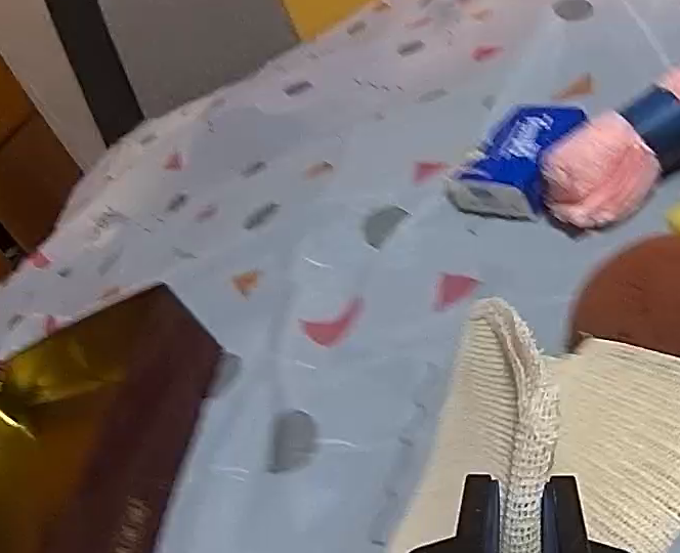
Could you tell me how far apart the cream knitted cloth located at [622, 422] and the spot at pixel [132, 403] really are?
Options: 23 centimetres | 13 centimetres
23 centimetres
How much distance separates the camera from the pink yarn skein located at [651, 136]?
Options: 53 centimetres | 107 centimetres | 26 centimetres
26 centimetres
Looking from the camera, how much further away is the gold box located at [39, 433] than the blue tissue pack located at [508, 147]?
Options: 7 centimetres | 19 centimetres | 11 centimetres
11 centimetres
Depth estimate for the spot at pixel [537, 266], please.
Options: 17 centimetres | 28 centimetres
28 centimetres
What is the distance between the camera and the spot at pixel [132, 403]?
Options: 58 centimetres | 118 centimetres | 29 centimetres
29 centimetres
